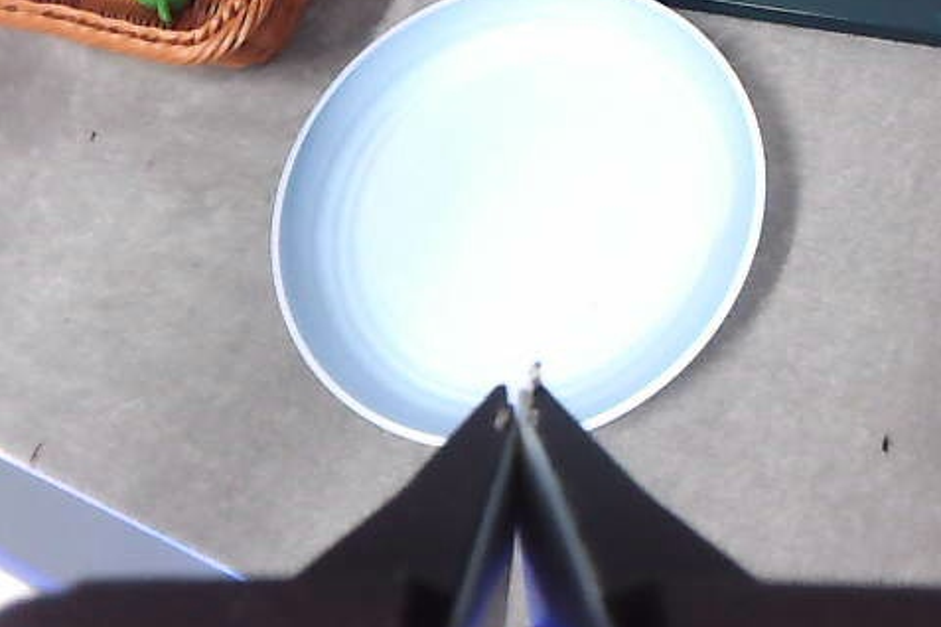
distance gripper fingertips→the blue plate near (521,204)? About 9.8 inches
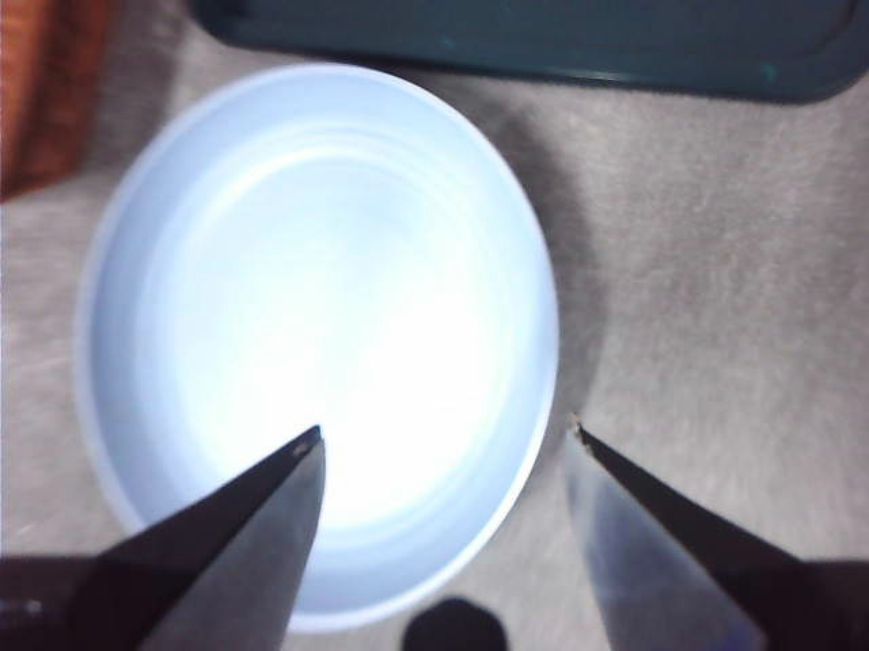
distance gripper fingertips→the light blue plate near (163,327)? About 7.7 inches
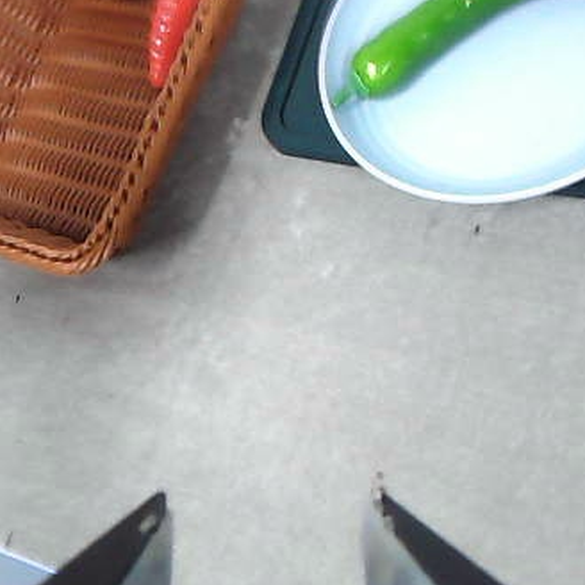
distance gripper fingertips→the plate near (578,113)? About 15.1 inches
